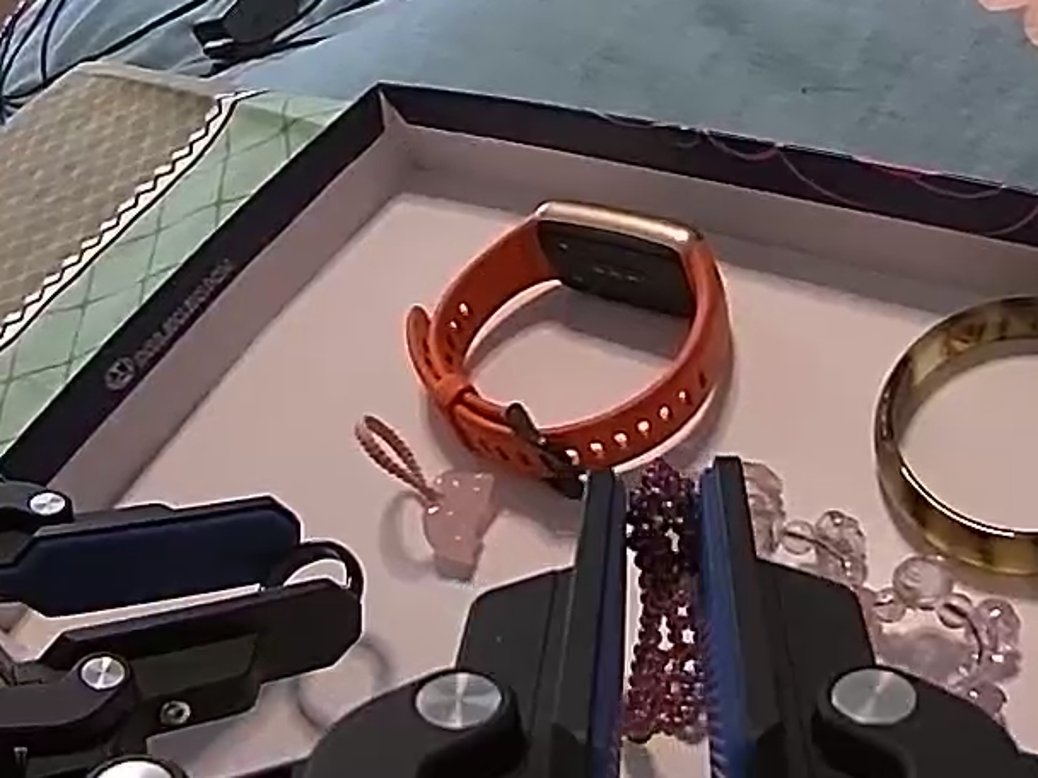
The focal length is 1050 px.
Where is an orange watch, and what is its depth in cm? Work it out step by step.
Location: (623, 258)
Edge pixels: (461, 439), (705, 244)
Size in the image = sqrt((705 - 461)^2 + (439 - 244)^2) = 312 px
Actual size ≈ 6.5 cm
Depth = focal length * actual size / size in the image = 1050 * 6.5 / 312 = 21.9 cm
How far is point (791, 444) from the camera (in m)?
0.207
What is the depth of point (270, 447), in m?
0.241
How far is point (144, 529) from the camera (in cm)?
17.1
